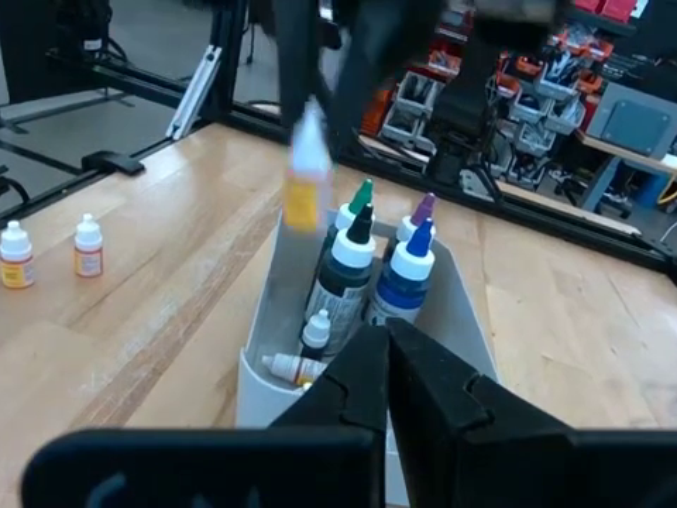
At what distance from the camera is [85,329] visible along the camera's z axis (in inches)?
11.88

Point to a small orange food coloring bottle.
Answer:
(302,198)

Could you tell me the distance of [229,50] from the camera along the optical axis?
641mm

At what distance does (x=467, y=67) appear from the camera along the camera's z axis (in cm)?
59.3

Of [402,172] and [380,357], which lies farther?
[402,172]

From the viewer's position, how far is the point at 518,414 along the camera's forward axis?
0.200 feet

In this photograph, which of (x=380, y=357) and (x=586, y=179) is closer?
(x=380, y=357)

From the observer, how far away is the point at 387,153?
0.712m

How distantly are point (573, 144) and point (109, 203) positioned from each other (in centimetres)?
228.4

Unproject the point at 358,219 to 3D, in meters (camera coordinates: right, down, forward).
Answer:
(0.013, -0.022, 0.294)

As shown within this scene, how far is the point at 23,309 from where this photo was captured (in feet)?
0.990

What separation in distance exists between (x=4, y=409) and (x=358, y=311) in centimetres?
22.6

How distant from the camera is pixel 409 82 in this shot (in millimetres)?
2202

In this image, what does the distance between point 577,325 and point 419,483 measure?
0.465 metres

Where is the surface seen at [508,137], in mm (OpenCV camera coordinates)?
(789, -540, 2109)

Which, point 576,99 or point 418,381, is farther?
point 576,99

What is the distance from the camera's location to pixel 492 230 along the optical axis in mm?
627

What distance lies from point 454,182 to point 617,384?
36.6cm
